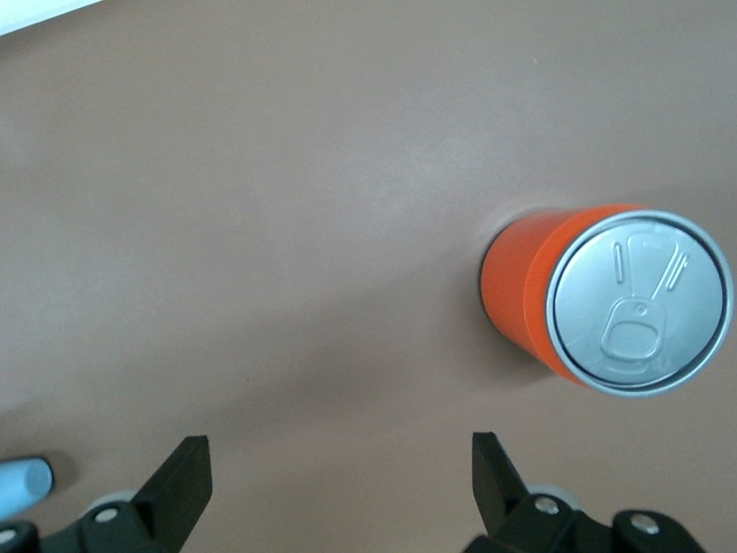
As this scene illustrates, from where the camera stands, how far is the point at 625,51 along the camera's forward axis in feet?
1.798

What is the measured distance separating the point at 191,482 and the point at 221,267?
1.560 ft

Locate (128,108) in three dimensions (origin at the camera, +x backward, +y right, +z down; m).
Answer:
(-0.557, -0.306, -0.214)

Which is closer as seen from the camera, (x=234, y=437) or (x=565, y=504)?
(x=565, y=504)

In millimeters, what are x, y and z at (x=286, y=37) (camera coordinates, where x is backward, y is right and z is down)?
(-546, -105, -297)

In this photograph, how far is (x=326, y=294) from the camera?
58.6 cm

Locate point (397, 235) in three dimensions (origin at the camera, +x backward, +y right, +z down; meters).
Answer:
(-0.577, 0.034, -0.055)

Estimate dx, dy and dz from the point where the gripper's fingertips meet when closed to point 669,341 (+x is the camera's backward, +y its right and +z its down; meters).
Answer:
(-0.230, 0.277, -0.003)

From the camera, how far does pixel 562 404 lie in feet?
1.987

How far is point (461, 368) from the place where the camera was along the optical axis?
59.9cm

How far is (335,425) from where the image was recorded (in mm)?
609

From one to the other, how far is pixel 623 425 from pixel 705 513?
0.586 ft

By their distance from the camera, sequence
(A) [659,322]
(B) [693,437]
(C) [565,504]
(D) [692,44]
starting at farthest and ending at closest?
1. (B) [693,437]
2. (D) [692,44]
3. (A) [659,322]
4. (C) [565,504]

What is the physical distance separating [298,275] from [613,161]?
429 mm

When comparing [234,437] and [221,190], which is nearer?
[221,190]

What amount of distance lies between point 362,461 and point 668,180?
550 millimetres

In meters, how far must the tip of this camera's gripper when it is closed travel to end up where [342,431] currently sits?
0.471

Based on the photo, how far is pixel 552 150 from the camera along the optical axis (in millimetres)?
563

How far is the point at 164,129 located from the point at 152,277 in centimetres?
19.0

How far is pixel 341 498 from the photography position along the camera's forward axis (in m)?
0.622

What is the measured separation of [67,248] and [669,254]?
687mm

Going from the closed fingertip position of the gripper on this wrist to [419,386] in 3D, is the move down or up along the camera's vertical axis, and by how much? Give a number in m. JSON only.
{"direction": "down", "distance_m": 0.086}

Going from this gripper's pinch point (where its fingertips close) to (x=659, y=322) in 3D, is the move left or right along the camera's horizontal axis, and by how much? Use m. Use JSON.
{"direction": "right", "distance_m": 0.266}

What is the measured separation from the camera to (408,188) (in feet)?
1.868

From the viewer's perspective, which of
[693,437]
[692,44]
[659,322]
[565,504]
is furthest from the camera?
[693,437]

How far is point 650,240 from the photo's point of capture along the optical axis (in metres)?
0.384

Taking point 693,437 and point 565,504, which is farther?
point 693,437
